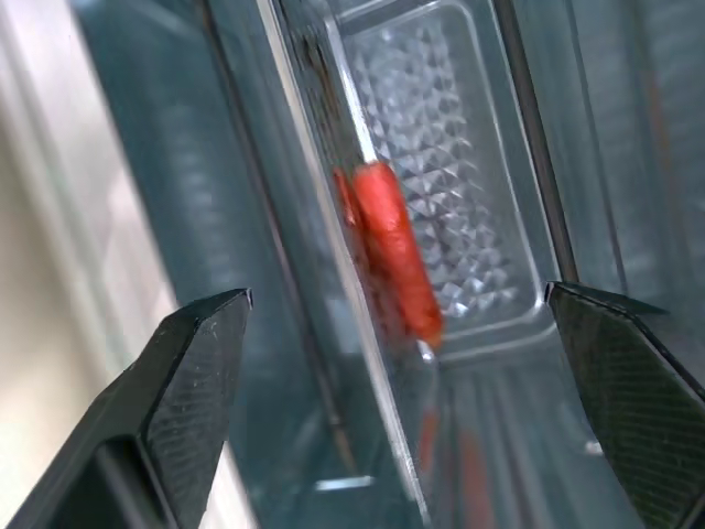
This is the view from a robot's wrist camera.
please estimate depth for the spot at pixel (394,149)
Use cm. 32.2cm
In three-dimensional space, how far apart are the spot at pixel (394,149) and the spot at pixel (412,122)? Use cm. 2.3cm
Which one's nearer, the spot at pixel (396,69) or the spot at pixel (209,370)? The spot at pixel (209,370)
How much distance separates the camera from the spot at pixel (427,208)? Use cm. 32.7cm
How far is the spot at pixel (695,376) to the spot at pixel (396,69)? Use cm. 29.9cm
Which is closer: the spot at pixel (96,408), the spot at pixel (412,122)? The spot at pixel (96,408)
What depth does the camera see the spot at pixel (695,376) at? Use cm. 6.0cm
